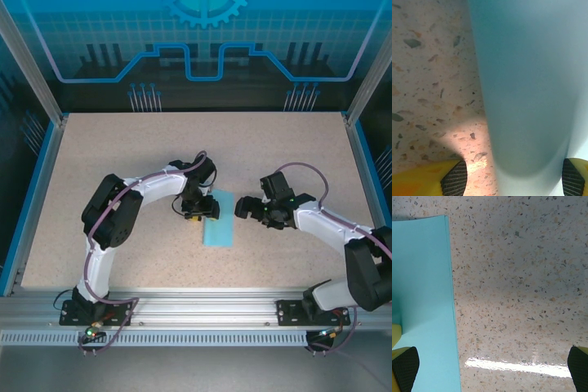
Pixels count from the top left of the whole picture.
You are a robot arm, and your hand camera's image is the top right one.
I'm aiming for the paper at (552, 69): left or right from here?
Pretty sure it's right.
